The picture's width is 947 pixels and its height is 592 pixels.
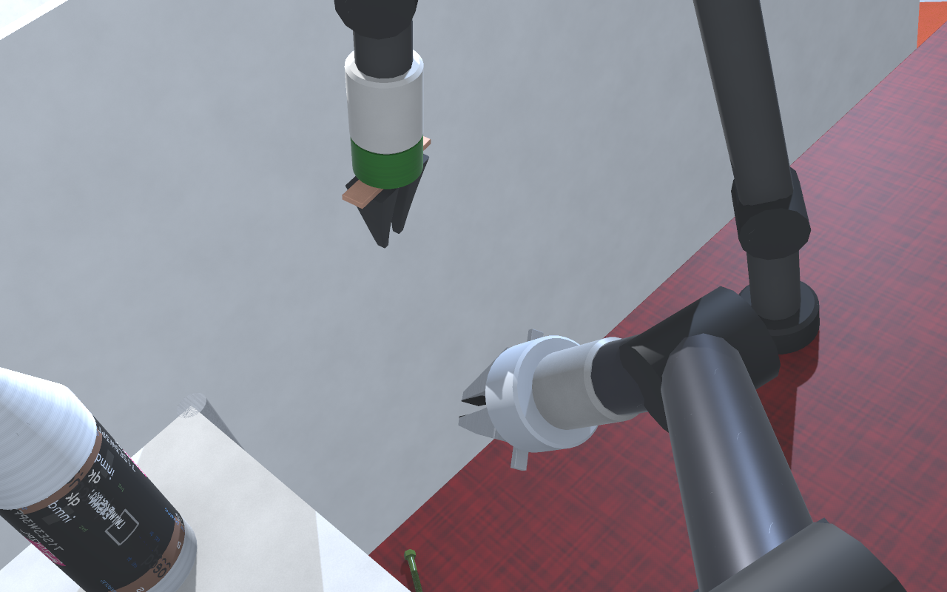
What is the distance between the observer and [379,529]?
4.299 feet

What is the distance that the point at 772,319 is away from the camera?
909 mm

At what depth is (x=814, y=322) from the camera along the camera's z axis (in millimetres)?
907

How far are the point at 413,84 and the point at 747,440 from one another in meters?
0.442

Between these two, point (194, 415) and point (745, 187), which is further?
point (745, 187)

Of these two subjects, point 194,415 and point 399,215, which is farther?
point 399,215

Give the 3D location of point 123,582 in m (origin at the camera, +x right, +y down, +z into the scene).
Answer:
(-0.182, 0.149, 0.503)

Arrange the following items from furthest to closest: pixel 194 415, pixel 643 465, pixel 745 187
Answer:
pixel 643 465 > pixel 745 187 > pixel 194 415

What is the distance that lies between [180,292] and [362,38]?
1.184 ft

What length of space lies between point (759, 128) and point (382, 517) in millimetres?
778

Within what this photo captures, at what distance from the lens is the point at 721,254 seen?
1034mm

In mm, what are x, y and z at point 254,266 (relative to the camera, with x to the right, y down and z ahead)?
(-226, -31, 997)

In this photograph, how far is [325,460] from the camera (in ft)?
3.890

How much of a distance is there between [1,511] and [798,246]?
0.640 meters

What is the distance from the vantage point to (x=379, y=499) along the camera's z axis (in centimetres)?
128.4

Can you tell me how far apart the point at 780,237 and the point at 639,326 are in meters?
0.211

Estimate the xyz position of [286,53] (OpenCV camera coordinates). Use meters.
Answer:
(-0.178, -0.231, 0.921)

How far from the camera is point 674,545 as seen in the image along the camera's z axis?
815 mm

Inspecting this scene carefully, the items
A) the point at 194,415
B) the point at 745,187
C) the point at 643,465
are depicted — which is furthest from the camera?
the point at 643,465

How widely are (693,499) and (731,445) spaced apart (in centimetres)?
3.1

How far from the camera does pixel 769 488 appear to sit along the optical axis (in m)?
0.368

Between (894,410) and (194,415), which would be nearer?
(194,415)

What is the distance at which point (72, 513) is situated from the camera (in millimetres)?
463
